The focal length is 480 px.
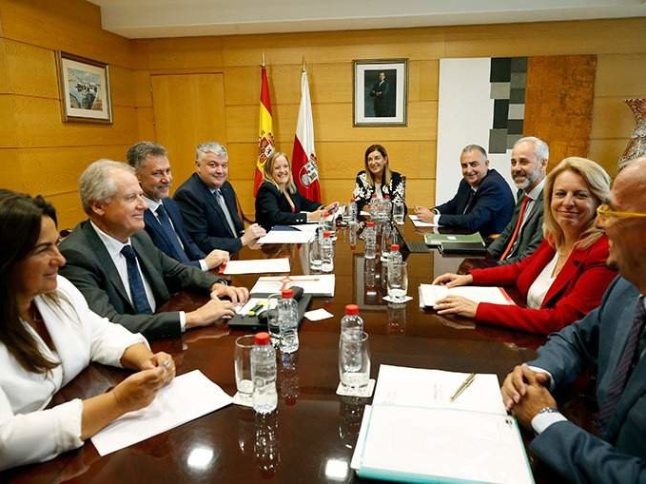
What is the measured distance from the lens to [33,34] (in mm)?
4178

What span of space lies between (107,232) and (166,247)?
728 mm

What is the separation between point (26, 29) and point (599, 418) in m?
4.87

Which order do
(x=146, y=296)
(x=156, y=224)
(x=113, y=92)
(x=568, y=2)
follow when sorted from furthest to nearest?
1. (x=113, y=92)
2. (x=568, y=2)
3. (x=156, y=224)
4. (x=146, y=296)

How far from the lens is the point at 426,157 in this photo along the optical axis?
17.8 ft

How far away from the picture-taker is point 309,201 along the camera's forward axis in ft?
15.5

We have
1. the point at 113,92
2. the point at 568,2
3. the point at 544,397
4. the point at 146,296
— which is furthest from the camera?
the point at 113,92

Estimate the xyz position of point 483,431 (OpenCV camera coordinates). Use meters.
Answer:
(0.34, 0.40, 1.01)

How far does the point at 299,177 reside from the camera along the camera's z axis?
546 cm

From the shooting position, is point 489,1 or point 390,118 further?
point 390,118

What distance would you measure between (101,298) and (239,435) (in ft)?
2.92

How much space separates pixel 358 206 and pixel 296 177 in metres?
1.08

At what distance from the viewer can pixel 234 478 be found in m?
0.91

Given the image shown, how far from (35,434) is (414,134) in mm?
4954

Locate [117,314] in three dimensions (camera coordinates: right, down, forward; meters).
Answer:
(-0.70, 0.25, 1.67)

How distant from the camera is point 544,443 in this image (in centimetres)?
93

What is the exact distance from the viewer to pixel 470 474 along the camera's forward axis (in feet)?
2.90

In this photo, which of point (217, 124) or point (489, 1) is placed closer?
point (489, 1)

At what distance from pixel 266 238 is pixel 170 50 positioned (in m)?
3.45

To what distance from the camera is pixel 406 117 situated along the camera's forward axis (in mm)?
5351

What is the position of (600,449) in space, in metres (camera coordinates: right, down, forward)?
(0.51, 0.38, 0.87)

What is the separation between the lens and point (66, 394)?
4.07 feet

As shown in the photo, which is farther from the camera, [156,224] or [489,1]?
[489,1]
